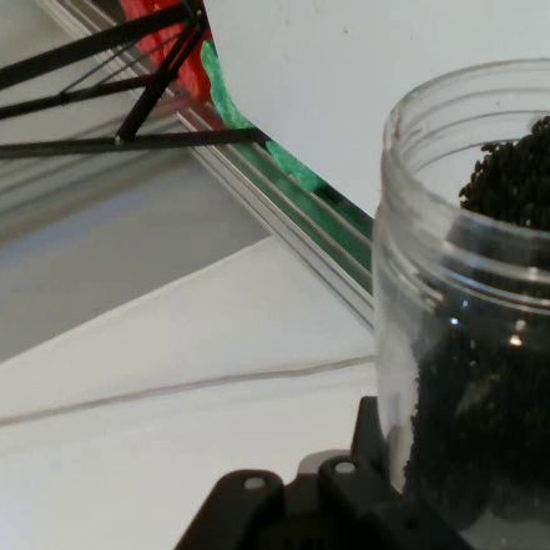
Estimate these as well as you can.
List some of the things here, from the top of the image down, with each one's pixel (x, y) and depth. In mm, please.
red cloth: [193, 77], 1061 mm
green cloth: [225, 105], 993 mm

